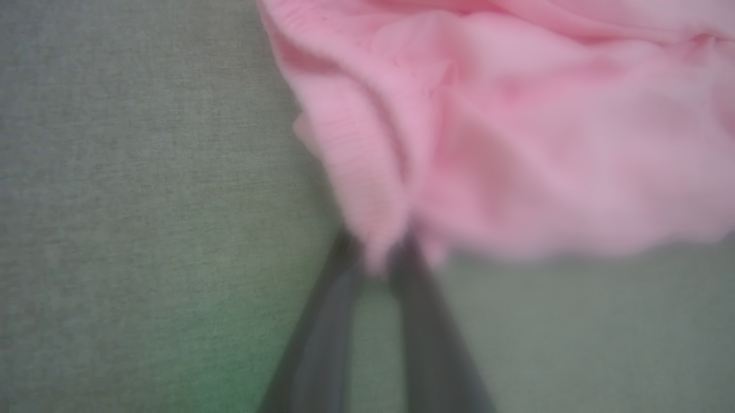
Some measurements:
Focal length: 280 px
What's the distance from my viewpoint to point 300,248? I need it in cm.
Approximately 9.8cm.
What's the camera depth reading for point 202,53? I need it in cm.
I'd say 10.9cm.
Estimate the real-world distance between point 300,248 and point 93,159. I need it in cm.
Around 7.9cm.
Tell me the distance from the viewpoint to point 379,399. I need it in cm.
I'd estimate 9.3cm.
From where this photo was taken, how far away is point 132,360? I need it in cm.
Depth: 8.5cm.
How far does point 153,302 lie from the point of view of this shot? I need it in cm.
Its depth is about 8.9cm.
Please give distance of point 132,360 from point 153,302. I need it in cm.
Somewhere around 1.9cm.
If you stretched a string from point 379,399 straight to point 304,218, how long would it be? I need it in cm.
They're about 6.7cm apart.
